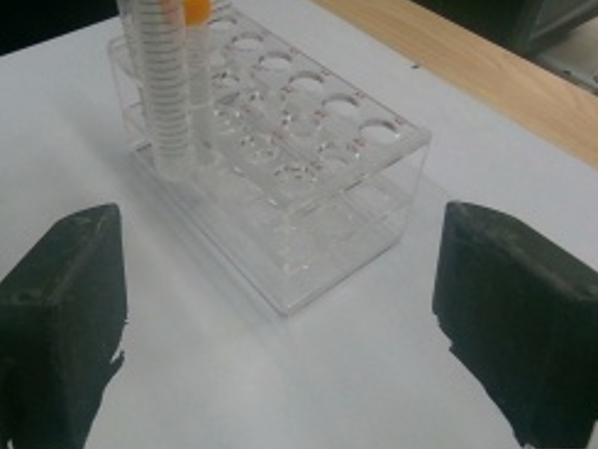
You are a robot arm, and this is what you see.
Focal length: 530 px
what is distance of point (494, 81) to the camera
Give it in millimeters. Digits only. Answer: 430
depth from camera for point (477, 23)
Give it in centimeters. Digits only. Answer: 147
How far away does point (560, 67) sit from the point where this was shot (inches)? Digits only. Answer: 68
